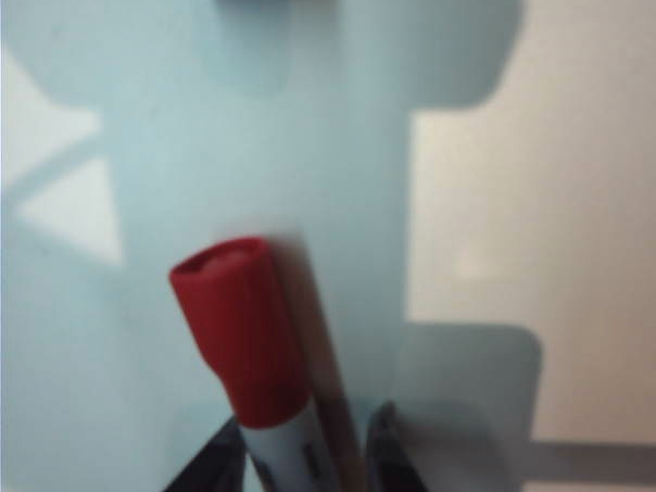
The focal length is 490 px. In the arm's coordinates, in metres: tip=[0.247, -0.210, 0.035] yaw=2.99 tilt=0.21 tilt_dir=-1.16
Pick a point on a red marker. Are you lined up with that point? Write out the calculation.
Red marker: at (228, 290)
Spot straight below the gripper: (308, 430)
Gap right in the picture: about -0.009 m
Gap up in the picture: about 0.034 m
Picture right, in the arm's axes = (cos(yaw), sin(yaw)) = (cos(2.99), sin(2.99)) = (-0.989, 0.151)
Picture up, in the arm's axes = (-sin(yaw), cos(yaw)) = (-0.151, -0.989)
Move = gap right * picture right + gap up * picture up = -0.009 * (-0.989, 0.151) + 0.034 * (-0.151, -0.989) = (0.004, -0.035) m
Target = tip + move = (0.247, -0.210) + (0.004, -0.035) = (0.251, -0.245) m
Length of the move = sqrt(0.004^2 + (-0.035)^2) = 0.035 m
Lined up (within 0.02 m)? 0.035 >= 0.02, so no
